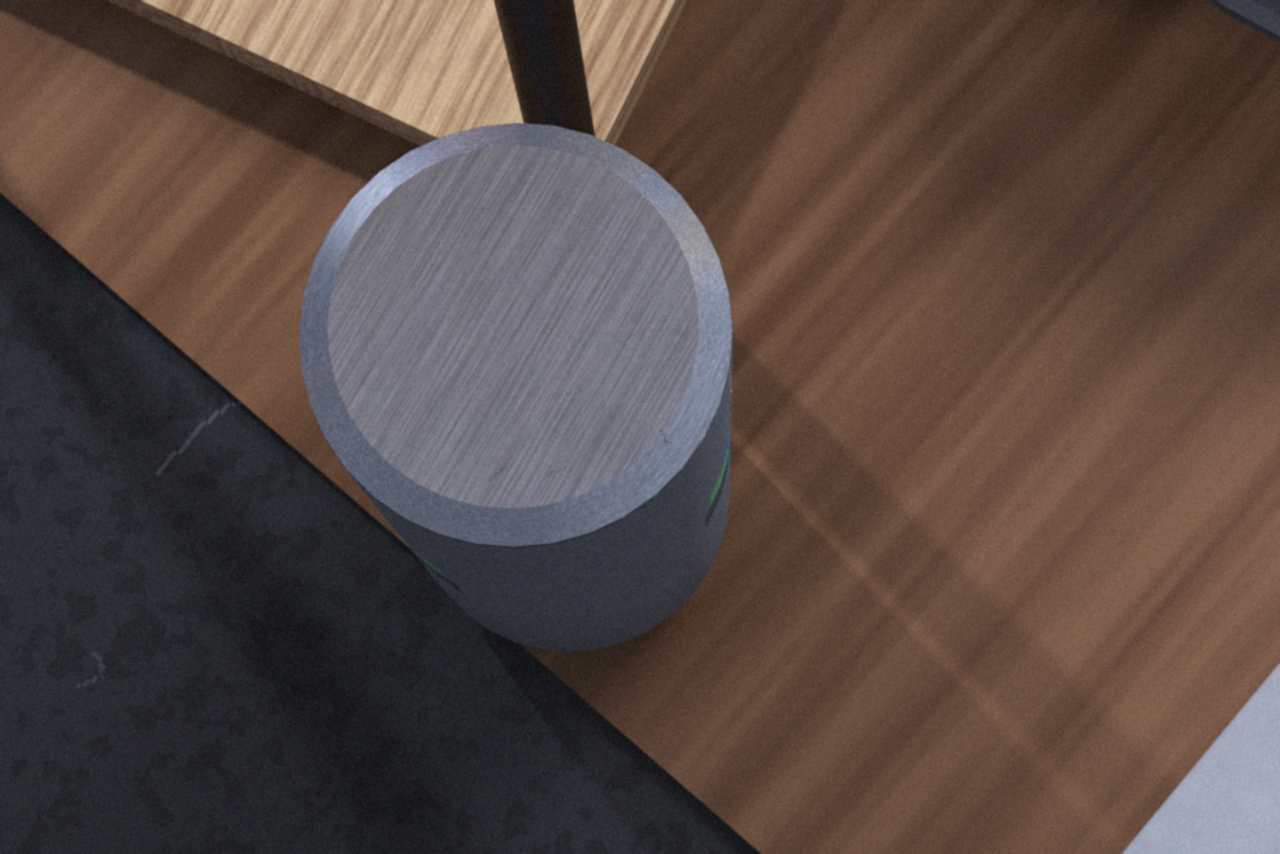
[request] Looking at this photo, what's the depth of the can at x=530, y=378?
1) 16.3 cm 2) 65.5 cm 3) 8.1 cm 4) 32.7 cm
[reply] 4) 32.7 cm
[request] What is the distance between the camera and the point at x=445, y=53?
1) 46.2 cm 2) 27.4 cm
[reply] 1) 46.2 cm
[request] If I'm looking through this camera, how far away is the point at x=435, y=425?
1) 60.8 cm 2) 32.6 cm
[reply] 2) 32.6 cm
[request] What's the range from the camera to the point at x=224, y=53?
1) 47.5 cm 2) 87.2 cm
[reply] 1) 47.5 cm
[request] What distance separates the point at x=325, y=452 from the camera?
1) 46.2 cm 2) 171.8 cm 3) 110.9 cm 4) 71.6 cm
[reply] 1) 46.2 cm
[request] By what amount is the point at x=987, y=788 deeper than the point at x=602, y=523?
1) 12.2 cm 2) 17.7 cm
[reply] 1) 12.2 cm
[request] i need the depth for the point at x=690, y=51
1) 47.3 cm 2) 20.2 cm 3) 13.2 cm 4) 30.9 cm
[reply] 1) 47.3 cm
[request] Find the distance between the point at x=987, y=788 and the can at x=530, y=378.
1) 30.9 cm 2) 15.6 cm 3) 7.8 cm 4) 3.9 cm
[reply] 2) 15.6 cm
